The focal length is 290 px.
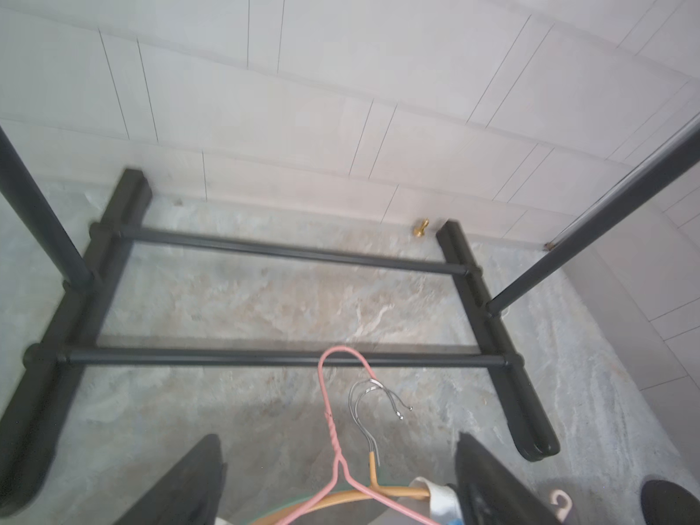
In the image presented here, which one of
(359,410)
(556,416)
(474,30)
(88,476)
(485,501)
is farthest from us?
(556,416)

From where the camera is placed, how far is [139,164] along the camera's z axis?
437 mm

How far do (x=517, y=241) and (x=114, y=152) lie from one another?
0.766 metres

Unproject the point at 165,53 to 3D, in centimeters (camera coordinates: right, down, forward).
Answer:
(-22.2, -23.5, 35.4)

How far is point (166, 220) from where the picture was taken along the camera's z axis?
0.418 metres

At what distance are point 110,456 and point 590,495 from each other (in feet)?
1.811

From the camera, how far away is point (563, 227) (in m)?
0.665

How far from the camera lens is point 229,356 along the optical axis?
31.5 cm

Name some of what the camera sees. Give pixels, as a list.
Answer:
- pink hanger (322, 386)

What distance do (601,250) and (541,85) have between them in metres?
0.405

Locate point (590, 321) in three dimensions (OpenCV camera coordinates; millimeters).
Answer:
(462, 108, 577)

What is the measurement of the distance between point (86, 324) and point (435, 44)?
49.9cm

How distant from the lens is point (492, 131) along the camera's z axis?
478mm

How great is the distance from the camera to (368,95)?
1.358 feet

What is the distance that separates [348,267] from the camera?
464 millimetres

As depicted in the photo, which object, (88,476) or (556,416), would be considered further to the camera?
(556,416)

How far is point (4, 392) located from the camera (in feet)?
0.822

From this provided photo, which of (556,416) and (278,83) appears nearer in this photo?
(278,83)
